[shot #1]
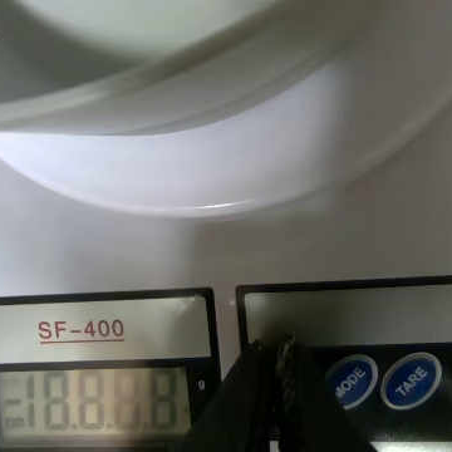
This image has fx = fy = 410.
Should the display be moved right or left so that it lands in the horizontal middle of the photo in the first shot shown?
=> right
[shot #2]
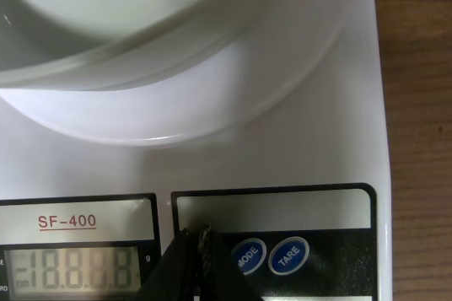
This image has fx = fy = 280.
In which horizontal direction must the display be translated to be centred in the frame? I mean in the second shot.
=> right
